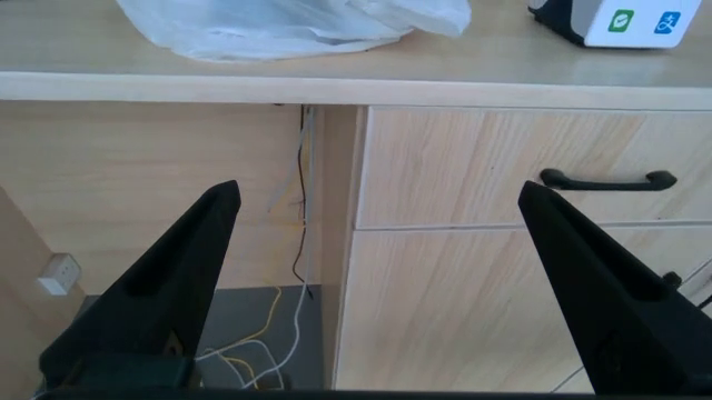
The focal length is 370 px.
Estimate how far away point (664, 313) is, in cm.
7.6
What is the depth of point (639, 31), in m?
0.318
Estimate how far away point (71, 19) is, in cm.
31.3
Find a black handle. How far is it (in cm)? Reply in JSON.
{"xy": [661, 179], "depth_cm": 32.4}
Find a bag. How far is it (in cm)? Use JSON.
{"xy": [211, 29], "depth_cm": 23.7}
